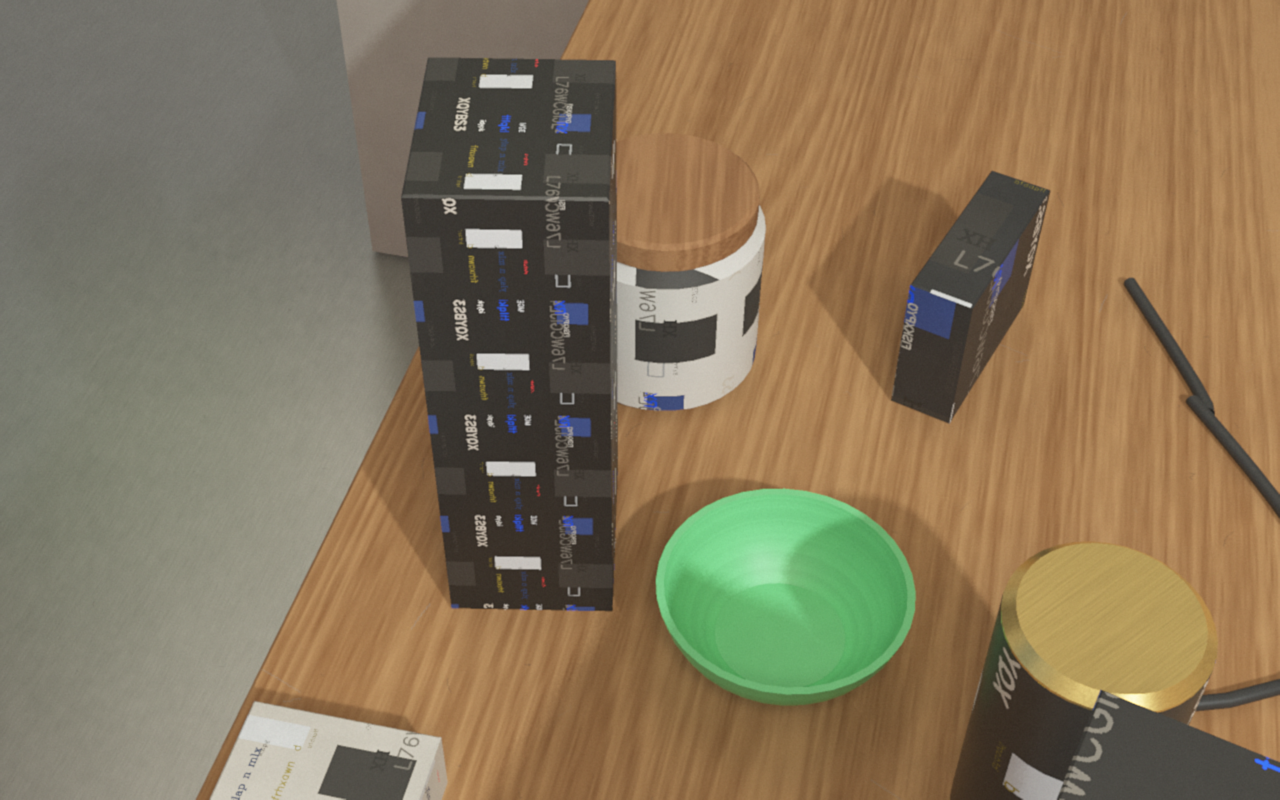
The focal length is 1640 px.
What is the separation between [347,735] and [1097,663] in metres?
0.259

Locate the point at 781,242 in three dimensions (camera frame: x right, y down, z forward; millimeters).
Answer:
(71, -78, 820)

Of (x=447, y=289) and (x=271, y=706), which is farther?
(x=271, y=706)

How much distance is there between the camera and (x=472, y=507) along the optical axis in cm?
61.4

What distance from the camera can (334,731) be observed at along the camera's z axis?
582 millimetres

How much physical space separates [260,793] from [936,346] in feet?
1.095

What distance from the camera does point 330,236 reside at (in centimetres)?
206.8

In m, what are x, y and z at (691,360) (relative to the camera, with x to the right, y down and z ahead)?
(0.022, -0.017, 0.709)

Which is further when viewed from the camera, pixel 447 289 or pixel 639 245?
pixel 639 245

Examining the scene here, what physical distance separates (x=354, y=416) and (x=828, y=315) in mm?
1144

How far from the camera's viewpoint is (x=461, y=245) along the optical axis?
0.523m

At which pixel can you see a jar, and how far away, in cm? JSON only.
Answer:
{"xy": [685, 270], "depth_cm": 67.8}

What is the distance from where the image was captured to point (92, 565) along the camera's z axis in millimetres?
1696

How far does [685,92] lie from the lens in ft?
2.982

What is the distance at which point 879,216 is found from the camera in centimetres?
83.4

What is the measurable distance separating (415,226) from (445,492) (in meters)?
0.127

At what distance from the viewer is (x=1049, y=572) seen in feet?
1.701

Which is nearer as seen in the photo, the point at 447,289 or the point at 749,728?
the point at 447,289
